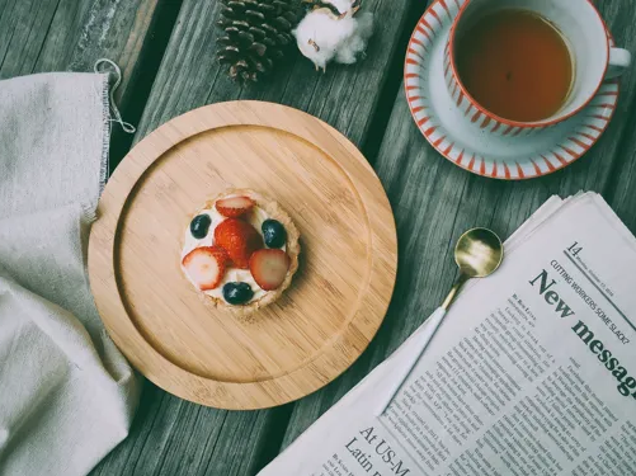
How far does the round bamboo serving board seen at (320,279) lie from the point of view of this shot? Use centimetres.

54.8 centimetres or so.

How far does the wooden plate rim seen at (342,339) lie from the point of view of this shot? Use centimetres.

53.6 centimetres or so.

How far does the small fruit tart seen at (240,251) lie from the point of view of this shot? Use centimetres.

53.1 centimetres or so.

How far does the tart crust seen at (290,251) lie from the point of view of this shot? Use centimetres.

53.9 centimetres or so.

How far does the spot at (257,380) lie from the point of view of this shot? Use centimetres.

54.2 centimetres or so.

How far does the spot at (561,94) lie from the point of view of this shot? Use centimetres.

51.3 centimetres or so.

